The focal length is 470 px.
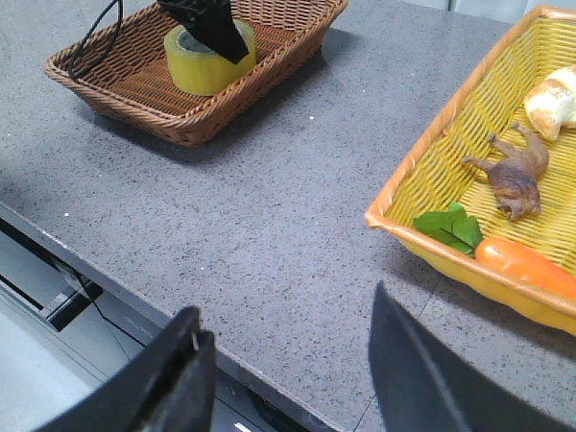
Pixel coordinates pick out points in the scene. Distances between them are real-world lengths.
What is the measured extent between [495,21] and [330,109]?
32.4cm

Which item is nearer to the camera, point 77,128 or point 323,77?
point 77,128

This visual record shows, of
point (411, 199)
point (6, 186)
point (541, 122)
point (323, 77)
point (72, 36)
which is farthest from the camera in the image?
point (72, 36)

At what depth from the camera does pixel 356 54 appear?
65.8 cm

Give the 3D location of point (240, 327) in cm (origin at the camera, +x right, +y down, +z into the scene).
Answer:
(-3.7, 8.8, 37.3)

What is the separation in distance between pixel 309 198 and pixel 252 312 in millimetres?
138

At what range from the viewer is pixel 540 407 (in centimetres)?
32.1

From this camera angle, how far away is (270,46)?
2.173ft

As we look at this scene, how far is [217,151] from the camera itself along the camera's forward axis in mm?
527

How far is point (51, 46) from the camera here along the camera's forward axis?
0.73 meters

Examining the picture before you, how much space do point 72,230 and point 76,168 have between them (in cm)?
9.7

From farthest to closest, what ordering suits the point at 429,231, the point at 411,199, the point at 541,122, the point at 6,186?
the point at 6,186 > the point at 541,122 > the point at 411,199 > the point at 429,231

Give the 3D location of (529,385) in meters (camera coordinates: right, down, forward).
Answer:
(0.165, 0.116, 0.331)

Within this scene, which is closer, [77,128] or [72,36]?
[77,128]

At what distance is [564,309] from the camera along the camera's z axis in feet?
0.98

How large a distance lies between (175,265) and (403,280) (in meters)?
0.20

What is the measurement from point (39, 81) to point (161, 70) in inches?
7.01

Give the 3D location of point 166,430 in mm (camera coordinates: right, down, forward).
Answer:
(-18, 31, 70)

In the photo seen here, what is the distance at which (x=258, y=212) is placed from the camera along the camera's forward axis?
0.46 m

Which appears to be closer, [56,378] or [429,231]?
[429,231]

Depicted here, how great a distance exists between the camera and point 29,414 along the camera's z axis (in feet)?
3.86

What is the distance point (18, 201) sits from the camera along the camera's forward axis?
0.49 metres

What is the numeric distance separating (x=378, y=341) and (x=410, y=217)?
0.31 meters
